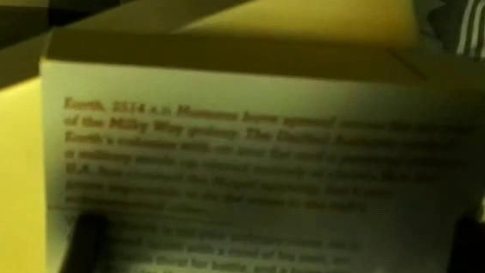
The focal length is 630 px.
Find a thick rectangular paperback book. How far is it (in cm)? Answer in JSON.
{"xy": [278, 160], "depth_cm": 14.7}
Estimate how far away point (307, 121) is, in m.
0.141
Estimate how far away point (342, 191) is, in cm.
15.0
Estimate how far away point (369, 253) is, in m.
0.158
